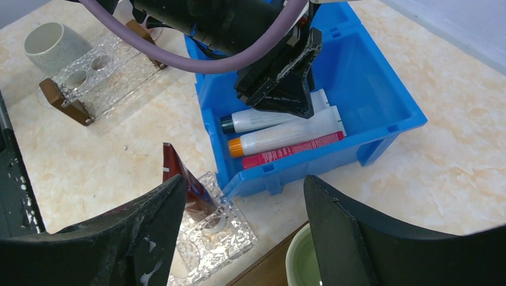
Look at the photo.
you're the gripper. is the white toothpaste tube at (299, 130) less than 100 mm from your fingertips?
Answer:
no
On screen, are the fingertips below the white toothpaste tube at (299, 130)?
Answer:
yes
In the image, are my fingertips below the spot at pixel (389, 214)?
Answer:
no
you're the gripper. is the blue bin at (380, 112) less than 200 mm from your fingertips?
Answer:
no
